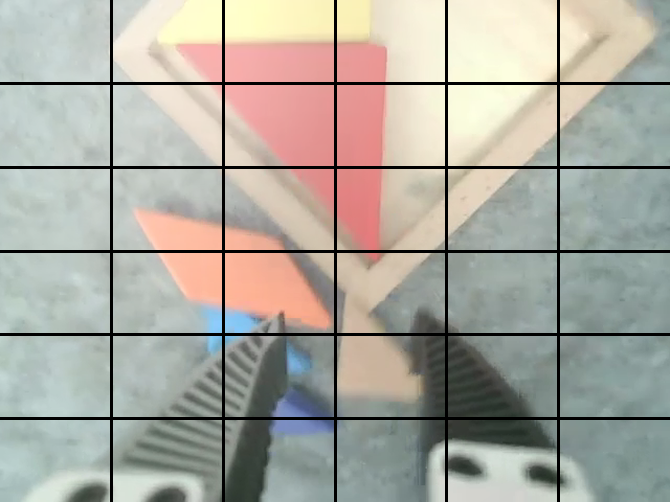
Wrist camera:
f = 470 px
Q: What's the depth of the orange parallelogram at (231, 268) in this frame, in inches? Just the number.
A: 5.9
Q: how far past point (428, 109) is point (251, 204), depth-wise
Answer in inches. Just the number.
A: 0.9
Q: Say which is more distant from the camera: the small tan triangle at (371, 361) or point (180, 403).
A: small tan triangle at (371, 361)
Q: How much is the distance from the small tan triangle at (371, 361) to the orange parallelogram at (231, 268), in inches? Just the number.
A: 2.2
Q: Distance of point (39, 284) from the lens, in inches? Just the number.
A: 6.8
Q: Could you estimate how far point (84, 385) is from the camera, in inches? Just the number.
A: 6.9
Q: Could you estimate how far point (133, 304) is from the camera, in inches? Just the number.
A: 6.6
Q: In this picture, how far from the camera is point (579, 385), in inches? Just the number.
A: 6.1
